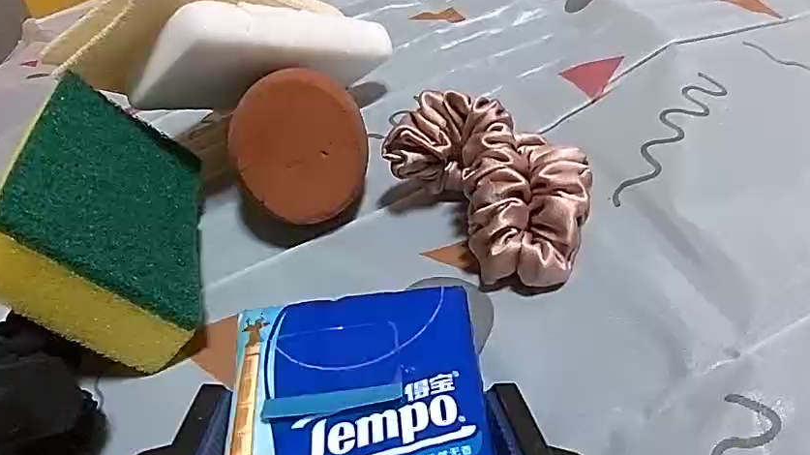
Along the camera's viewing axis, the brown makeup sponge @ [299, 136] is 19cm out.
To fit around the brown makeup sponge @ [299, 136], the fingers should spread 5cm.
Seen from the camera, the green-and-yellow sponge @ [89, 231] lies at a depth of 16cm.
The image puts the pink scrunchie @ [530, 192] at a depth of 15cm.
